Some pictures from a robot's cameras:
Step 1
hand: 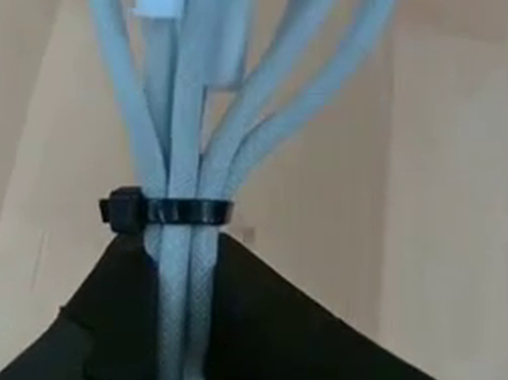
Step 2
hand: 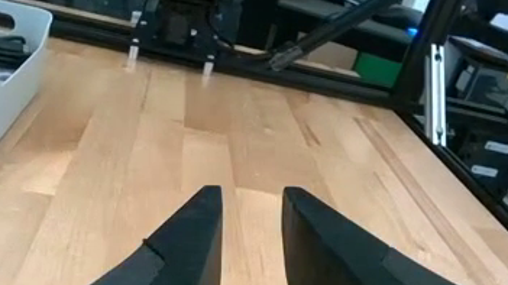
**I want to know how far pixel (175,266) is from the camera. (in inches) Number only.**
2.6

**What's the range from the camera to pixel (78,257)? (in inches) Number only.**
11.8

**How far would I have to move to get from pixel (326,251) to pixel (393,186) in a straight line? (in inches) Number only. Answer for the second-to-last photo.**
1.5

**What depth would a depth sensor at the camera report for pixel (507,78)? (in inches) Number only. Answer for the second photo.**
32.0

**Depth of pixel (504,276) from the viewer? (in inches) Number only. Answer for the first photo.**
10.4

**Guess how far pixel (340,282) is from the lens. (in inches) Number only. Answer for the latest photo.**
2.8

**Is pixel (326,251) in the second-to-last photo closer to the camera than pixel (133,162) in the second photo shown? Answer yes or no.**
yes

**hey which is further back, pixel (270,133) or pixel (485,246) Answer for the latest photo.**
pixel (270,133)

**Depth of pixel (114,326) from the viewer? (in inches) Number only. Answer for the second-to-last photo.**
2.8

